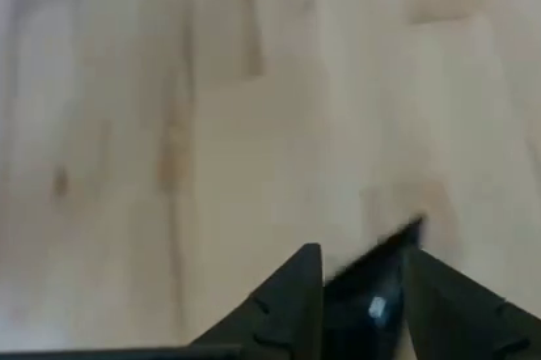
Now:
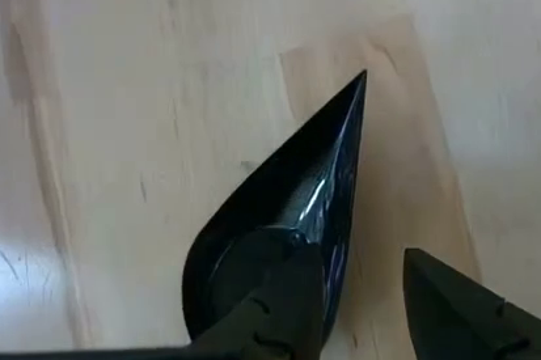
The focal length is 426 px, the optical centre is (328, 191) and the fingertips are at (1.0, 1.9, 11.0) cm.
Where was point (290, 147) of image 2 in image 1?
[364, 262]
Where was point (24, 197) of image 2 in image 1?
[157, 265]
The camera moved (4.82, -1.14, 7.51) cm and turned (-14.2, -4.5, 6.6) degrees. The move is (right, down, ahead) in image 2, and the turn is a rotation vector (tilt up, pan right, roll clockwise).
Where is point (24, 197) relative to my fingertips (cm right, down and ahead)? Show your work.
In image 1: (157, 265)
Lens distortion: small
Without the rotation = (157, 265) rotated by (14.2, 4.5, -6.6) degrees = (200, 175)
Parallax in x = 200 - 24 = 176 px
Pixels from centre = 200 - 328 = -128 px
Depth = (focal length × move right - pixels from centre × move ahead) / parallax = (426 × 4.82 - (-128) × 7.51) / 176 = (2053.32 - (-961.28)) / 176 = 3014.6 / 176 = 17.1 cm
Right of the camera ≈ -12.4 cm
Down from the camera ≈ 0.2 cm
Offset = (right, down, depth) - fingertips = (-12.4, 0.2, 17.1) - (1.0, 1.9, 11.0) = (-13.4, -1.7, 6.1) cm
Between the fingers? no
